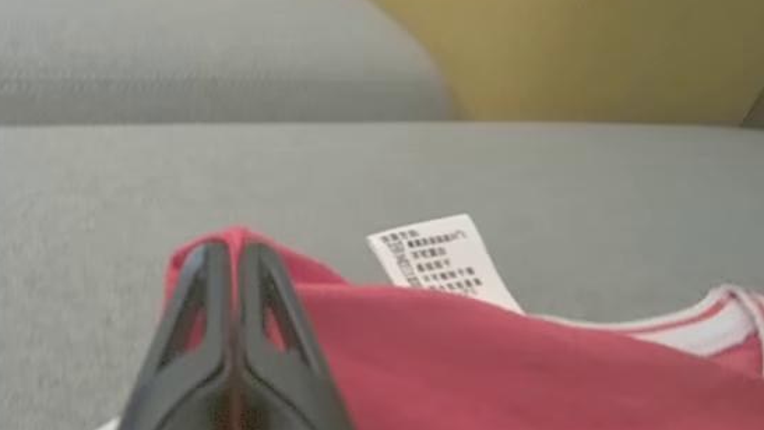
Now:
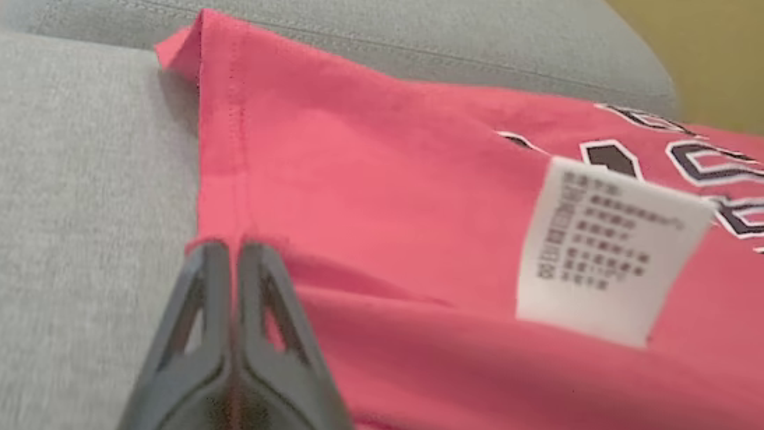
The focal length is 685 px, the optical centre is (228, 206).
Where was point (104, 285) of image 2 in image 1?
out of view
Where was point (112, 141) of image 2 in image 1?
out of view
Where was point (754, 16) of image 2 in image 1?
out of view
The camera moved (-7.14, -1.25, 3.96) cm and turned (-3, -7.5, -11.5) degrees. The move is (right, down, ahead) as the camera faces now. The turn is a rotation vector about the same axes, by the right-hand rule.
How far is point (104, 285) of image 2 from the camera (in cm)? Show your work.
Match in image 1: out of view, so can't triangulate
Depth by eye ≈ 18.8 cm
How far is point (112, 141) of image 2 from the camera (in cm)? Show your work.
Match in image 1: out of view, so can't triangulate
Depth by eye ≈ 24.7 cm
